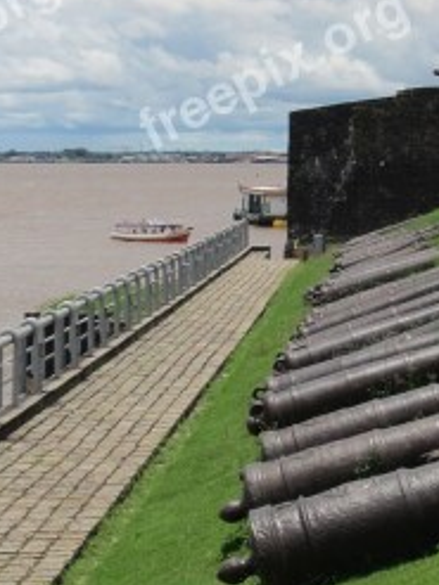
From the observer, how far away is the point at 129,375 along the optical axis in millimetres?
18895

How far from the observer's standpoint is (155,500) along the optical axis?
11.8m

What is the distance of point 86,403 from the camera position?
1670 cm

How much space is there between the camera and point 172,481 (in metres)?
12.3

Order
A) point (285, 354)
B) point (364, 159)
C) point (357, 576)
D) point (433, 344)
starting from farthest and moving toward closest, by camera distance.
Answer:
point (364, 159)
point (285, 354)
point (433, 344)
point (357, 576)

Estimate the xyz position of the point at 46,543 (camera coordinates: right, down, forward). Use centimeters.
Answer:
(-110, 160, 1060)

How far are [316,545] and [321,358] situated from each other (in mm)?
6891

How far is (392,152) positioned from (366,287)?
16.1 meters

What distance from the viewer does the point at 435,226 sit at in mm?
27353

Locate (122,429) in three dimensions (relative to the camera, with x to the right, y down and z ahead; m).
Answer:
(-0.89, 1.25, 15.02)

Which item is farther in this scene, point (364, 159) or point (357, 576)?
point (364, 159)

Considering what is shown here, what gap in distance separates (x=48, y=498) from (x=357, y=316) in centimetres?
527

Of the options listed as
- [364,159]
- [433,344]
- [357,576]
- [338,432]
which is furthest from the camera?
[364,159]

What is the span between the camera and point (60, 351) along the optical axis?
18.3 metres

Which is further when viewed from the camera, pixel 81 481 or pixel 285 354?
pixel 285 354

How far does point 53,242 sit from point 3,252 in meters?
8.33

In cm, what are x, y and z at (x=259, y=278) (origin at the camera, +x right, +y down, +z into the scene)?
(86, -30, 3439)

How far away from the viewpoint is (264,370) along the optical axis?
17.4 m

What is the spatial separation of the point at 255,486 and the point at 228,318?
16.9m

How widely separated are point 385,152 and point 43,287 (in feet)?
41.8

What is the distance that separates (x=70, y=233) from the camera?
262ft

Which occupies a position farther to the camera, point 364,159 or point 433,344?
point 364,159

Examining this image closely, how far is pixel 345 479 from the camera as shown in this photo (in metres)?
8.54
